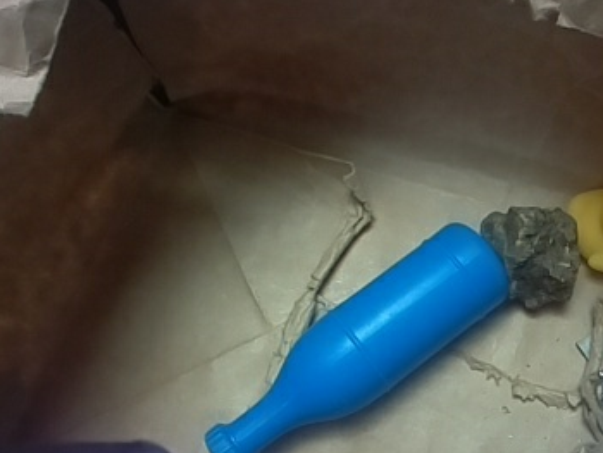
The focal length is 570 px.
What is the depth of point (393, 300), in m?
0.181
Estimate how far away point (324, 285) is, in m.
0.211
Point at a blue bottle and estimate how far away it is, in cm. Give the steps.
Pixel: (374, 338)
Endpoints: (325, 317), (384, 393)
Span in pixels = √((384 − 325)² + (393 − 317)²) = 96 px
Physical span ≈ 3.1 cm
Distance = focal length × physical span ÷ span in pixels = 570 × 3.1 ÷ 96 = 18.4 cm
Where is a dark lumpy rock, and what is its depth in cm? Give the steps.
Pixel: (533, 238)
Endpoints: (505, 263), (576, 243)
Span in pixels = √((576 − 505)² + (263 − 243)²) = 74 px
Physical span ≈ 2.6 cm
Distance = focal length × physical span ÷ span in pixels = 570 × 2.6 ÷ 74 = 20.0 cm
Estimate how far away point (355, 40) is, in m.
0.196
